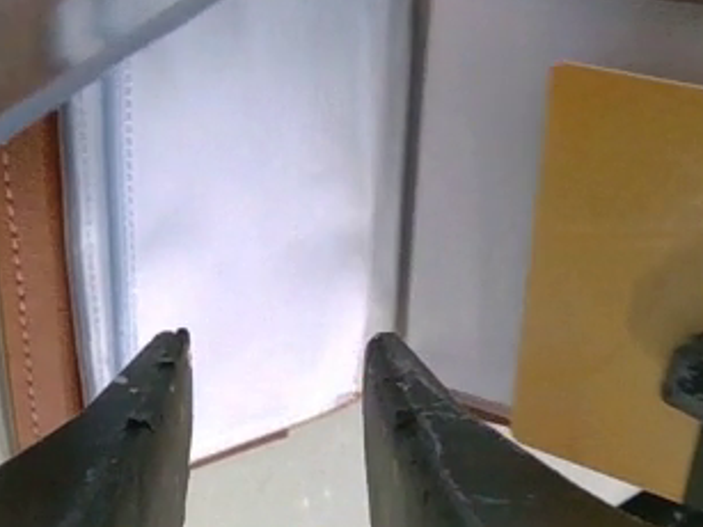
Operator: Tell me the distance from the viewpoint to the point at (136, 381). Use inches.
Robot: That's 4.7 inches.
Operator: Given the point at (317, 365) and the point at (243, 33), return the one closer to the camera.
Robot: The point at (243, 33), by the look of it.
Operator: For this image, is the point at (67, 296) less than 2.6 inches away from the camera?
Robot: nope
Operator: distance from camera to the point at (289, 278), in inches?
Robot: Looks like 7.7 inches.
Operator: Which one is more in the foreground, the point at (665, 92) or the point at (76, 447)?
Robot: That would be the point at (76, 447).
